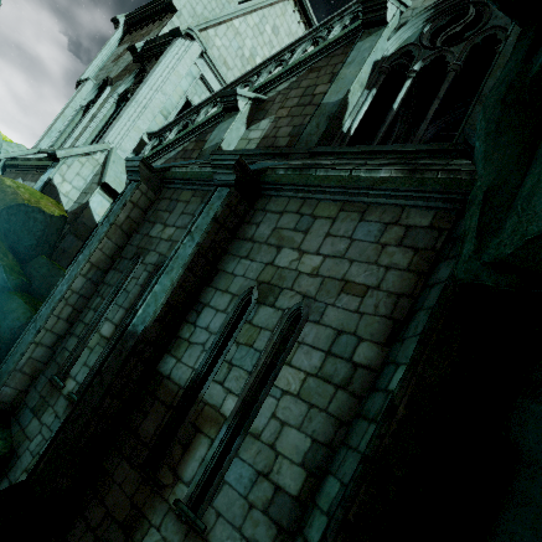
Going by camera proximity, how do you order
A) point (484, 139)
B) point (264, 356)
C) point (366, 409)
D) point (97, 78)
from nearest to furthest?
point (366, 409)
point (484, 139)
point (264, 356)
point (97, 78)

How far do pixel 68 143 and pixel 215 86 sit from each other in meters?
6.49

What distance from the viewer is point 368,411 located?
418cm

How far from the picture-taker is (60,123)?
18.3 metres

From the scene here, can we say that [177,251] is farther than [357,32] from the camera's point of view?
No

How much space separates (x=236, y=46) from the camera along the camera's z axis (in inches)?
658

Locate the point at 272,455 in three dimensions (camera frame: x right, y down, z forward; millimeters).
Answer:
(9, 2196, 4584)

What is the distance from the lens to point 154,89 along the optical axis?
14.1 metres

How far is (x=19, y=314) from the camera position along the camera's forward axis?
8.36 m

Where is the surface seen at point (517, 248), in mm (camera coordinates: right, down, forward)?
(1877, -159, 3243)

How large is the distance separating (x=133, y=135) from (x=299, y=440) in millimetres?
12326

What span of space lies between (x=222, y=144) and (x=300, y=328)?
6712 mm

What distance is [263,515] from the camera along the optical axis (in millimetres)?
4265

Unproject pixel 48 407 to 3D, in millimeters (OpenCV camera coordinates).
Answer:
(-4292, 2633, 7159)

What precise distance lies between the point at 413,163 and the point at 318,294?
97.7 inches

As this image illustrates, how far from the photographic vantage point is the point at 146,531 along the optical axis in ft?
15.8

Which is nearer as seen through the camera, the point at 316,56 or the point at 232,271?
the point at 232,271

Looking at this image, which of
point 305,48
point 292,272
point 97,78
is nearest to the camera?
point 292,272

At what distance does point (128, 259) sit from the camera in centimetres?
854

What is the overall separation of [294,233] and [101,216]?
8.53m

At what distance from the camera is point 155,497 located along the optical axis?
197 inches

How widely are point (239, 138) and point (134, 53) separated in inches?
373

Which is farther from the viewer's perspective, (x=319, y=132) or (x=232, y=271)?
(x=319, y=132)
